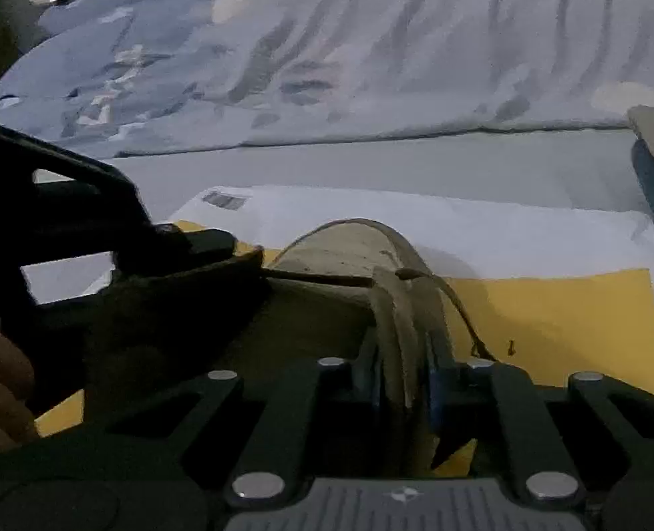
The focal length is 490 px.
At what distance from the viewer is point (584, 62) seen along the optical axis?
0.622m

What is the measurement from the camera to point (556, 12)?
2.151 ft

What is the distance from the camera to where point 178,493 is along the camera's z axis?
0.186 ft

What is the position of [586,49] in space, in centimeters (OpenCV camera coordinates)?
(38.2, -32.2, 62.5)

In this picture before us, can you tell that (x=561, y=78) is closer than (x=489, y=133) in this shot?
No

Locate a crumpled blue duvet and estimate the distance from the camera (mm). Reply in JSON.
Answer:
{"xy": [403, 51], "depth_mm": 710}

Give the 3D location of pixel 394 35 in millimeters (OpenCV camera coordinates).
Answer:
(98, -359, 719)

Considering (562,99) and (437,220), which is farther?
(562,99)

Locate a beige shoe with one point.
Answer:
(337,258)

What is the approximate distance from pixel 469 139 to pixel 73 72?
0.904m

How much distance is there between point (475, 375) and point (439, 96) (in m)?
0.616

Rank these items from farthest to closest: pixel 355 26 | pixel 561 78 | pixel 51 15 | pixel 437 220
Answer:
pixel 51 15
pixel 355 26
pixel 561 78
pixel 437 220

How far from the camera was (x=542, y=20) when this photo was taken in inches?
26.03

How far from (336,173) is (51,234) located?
1.172 ft

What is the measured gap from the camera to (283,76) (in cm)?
73.5

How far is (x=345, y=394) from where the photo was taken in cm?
9.4

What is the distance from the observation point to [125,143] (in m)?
0.648

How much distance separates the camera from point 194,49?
0.813 meters

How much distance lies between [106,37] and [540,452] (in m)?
1.193
